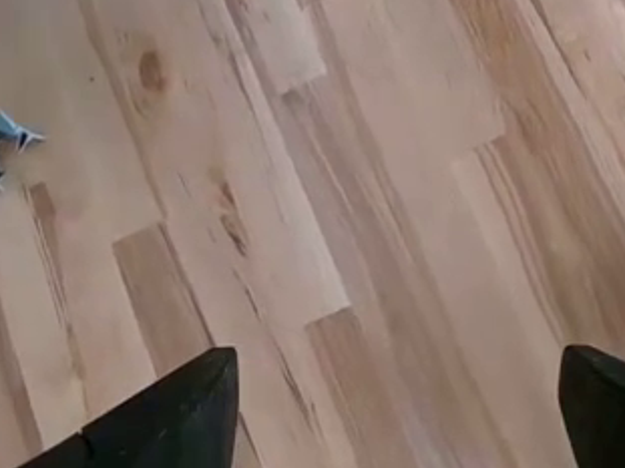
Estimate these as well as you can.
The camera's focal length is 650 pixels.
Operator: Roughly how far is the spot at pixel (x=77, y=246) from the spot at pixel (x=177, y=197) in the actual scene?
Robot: 3.0 inches
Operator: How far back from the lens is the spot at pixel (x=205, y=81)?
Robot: 17.4 inches
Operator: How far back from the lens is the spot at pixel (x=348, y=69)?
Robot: 16.6 inches
